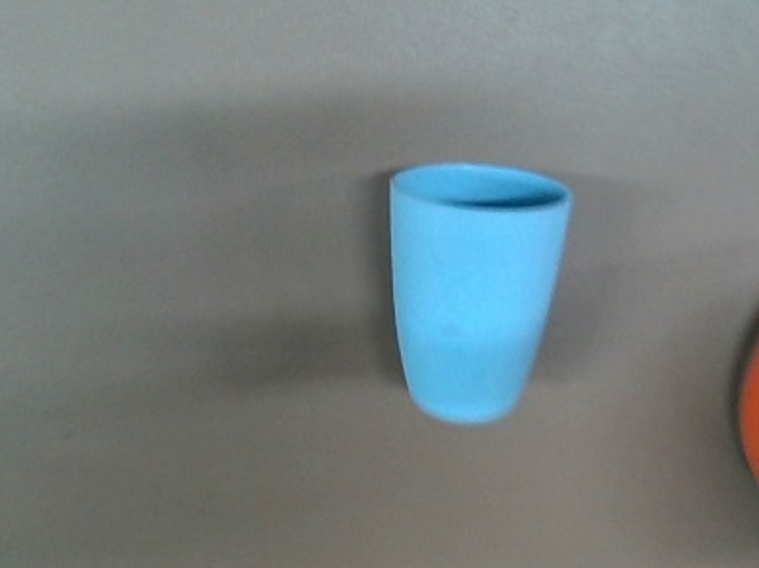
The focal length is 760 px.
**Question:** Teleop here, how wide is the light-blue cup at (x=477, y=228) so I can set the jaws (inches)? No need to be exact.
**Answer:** 3 in

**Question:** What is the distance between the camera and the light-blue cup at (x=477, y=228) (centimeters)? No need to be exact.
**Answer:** 30 cm

